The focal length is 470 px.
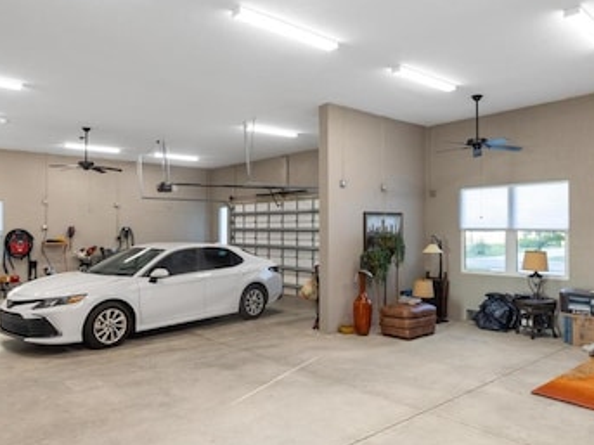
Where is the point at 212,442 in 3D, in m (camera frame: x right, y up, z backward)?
(-0.58, -1.52, -3.21)

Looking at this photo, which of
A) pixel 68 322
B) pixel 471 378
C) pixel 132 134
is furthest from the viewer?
pixel 132 134

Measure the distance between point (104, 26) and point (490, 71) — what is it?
13.7 ft

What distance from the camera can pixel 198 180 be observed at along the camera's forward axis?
13558 millimetres

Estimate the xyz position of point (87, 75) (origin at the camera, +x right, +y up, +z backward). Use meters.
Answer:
(-2.49, 1.75, -5.80)

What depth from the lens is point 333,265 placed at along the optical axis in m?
6.74

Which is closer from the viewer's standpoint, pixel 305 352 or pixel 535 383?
pixel 535 383

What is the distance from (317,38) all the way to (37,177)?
873 centimetres

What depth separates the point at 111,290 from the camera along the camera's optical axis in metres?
5.94

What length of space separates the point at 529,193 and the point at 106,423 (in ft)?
21.0

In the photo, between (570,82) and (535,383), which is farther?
(570,82)

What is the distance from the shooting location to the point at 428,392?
419 cm

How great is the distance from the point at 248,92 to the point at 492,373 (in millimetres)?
4575

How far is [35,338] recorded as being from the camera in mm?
5453

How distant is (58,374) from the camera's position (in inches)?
188

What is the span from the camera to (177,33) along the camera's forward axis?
4593 mm

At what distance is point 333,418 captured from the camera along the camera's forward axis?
142 inches

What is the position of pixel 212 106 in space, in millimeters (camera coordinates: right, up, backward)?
(-1254, 1728, -7184)

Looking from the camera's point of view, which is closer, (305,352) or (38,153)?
(305,352)

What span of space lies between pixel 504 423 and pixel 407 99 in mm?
4613

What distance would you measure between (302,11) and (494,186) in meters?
4.67

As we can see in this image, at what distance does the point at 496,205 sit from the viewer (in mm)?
7431

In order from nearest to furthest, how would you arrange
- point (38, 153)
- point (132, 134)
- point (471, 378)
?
point (471, 378) < point (132, 134) < point (38, 153)
